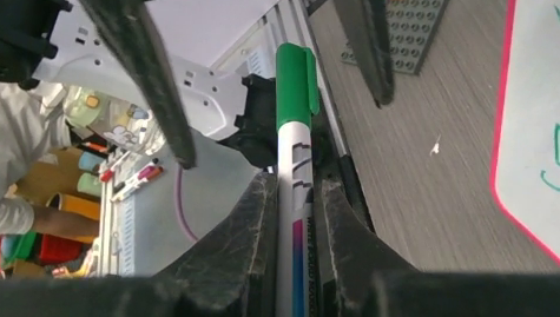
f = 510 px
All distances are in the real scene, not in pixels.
Prompt: Next, the distance between point <234, 243> and point <271, 218>.
Response: 2.1 centimetres

Prompt: Guess how far point <57, 187> is from the lens.
Response: 294.5 centimetres

Prompt: Is point <271, 218> nearer than 20 centimetres to the camera or not?
Response: yes

Prompt: What's the distance from my viewpoint to point <423, 190>?
Response: 52.3 centimetres

Prompt: Is point <171, 182> nearer to the camera than point <234, 243>, or the other way round?
Response: point <234, 243>

Prompt: Distance between point <171, 182> and point <146, 244> please
Response: 11.2 centimetres

